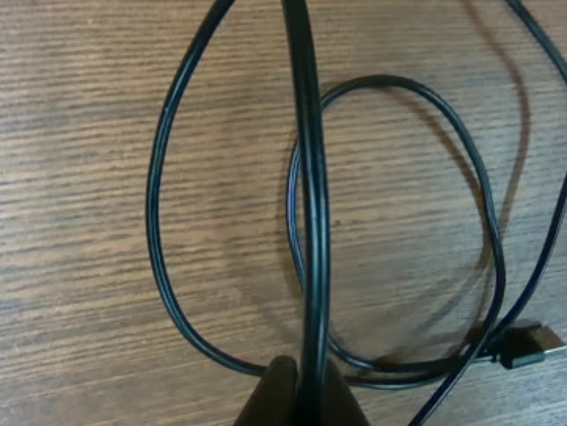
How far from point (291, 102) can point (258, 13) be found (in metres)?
0.032

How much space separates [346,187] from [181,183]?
0.191 feet

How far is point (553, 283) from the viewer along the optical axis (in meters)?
0.208

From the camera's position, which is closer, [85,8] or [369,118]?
[85,8]

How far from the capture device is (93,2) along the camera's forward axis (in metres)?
0.160

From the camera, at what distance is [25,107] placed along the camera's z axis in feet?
0.524

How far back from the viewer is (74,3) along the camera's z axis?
15.9 cm

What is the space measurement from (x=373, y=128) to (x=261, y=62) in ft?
0.152

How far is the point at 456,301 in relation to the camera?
0.199m

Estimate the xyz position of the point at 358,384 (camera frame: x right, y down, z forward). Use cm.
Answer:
(2.9, 6.5, 19.3)

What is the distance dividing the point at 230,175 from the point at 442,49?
9.1cm

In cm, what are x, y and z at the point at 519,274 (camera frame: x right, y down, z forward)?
(9.7, 2.5, 20.4)

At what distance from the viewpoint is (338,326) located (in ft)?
0.623

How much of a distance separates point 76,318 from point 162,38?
0.095 meters

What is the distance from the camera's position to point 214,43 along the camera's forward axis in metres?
0.168

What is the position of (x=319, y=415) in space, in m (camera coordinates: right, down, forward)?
(0.005, 0.028, 0.071)

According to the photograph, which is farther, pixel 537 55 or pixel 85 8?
pixel 537 55

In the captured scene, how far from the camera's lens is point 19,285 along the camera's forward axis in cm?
16.6

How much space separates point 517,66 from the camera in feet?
0.631

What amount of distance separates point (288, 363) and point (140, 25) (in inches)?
4.84
